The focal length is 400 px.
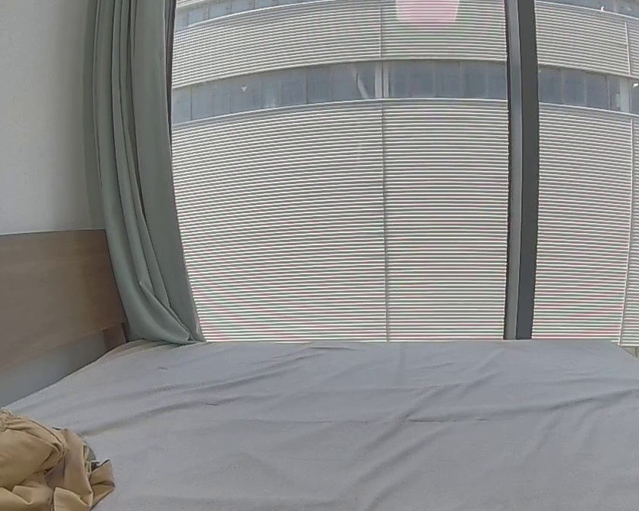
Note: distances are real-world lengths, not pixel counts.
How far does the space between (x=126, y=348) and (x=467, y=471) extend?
1381mm

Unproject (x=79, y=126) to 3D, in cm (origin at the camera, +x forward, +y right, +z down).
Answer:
(158.2, -98.8, -56.7)

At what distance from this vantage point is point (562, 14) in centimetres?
133.4

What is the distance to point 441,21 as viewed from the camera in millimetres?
1511

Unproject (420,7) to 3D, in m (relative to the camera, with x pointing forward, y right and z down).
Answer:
(1.526, 0.359, -1.030)

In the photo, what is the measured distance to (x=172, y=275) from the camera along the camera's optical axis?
156.9 cm

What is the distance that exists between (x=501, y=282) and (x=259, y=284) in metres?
0.965

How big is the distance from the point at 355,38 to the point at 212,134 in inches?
26.52

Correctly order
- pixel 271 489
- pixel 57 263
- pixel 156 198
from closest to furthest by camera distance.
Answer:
pixel 271 489 → pixel 57 263 → pixel 156 198

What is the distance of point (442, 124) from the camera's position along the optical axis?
4.954 feet

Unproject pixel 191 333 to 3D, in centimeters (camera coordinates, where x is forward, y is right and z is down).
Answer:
(159.3, -52.6, 29.6)

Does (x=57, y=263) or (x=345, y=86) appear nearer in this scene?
(x=57, y=263)

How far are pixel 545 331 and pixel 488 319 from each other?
23.7 cm

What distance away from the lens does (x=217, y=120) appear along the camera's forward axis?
1.657 m

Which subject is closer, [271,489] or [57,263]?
[271,489]

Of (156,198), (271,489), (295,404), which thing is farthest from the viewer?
(156,198)

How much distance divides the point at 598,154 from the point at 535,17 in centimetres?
59.4

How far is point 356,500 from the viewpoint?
483 millimetres

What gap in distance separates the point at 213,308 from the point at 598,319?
5.097ft

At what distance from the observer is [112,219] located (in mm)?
1515

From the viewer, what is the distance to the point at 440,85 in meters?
1.512

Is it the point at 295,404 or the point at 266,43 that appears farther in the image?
the point at 266,43

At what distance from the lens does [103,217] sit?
1560 mm
